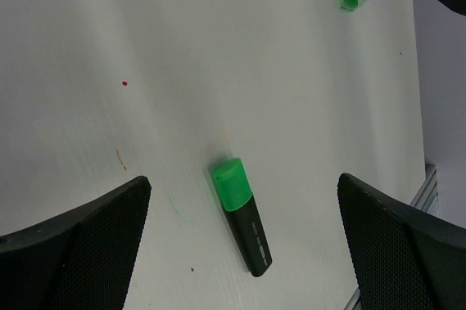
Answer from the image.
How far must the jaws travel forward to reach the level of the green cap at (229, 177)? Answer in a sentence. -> The gripper's remaining advance to be level with the green cap at (229, 177) is 1.9 in.
